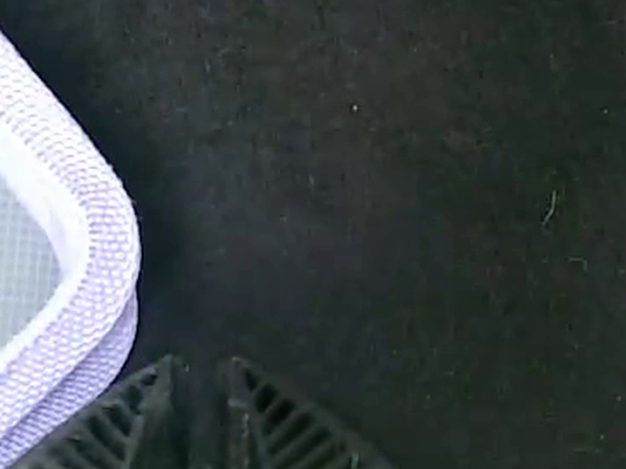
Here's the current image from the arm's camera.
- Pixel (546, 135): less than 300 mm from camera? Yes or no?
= Yes
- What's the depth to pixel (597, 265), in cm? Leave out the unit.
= 19.5
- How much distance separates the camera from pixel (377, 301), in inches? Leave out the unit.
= 7.3
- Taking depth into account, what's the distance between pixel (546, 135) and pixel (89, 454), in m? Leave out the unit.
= 0.137
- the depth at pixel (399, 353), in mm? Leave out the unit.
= 184
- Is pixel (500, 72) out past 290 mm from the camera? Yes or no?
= No
